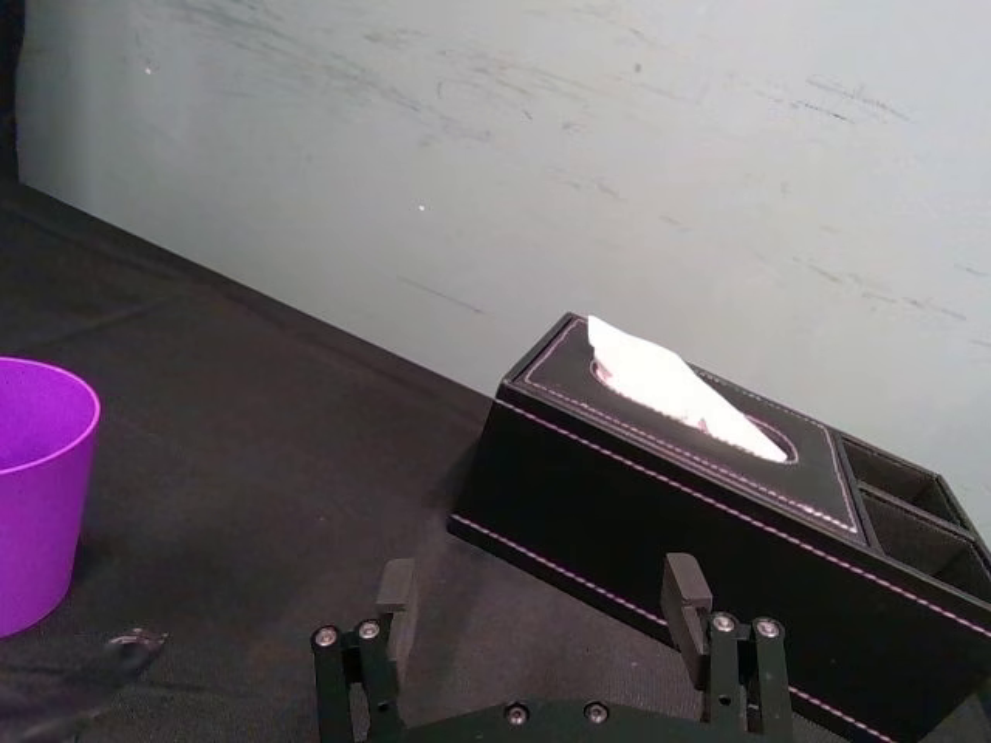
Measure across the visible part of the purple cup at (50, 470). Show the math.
Actual span ≈ 8.8 cm
Edge pixels: (50, 366), (50, 610)
Span in pixels = 610 − 366 = 244 px
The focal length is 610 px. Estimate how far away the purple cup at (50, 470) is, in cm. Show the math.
Distance = focal length × actual span ÷ span in pixels = 610 × 8.8 ÷ 244 = 22.0 cm
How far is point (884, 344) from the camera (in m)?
0.58
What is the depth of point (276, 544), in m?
0.28
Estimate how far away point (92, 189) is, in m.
0.85
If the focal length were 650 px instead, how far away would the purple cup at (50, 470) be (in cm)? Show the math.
Distance = focal length × actual span ÷ span in pixels = 650 × 8.8 ÷ 244 = 23.4 cm
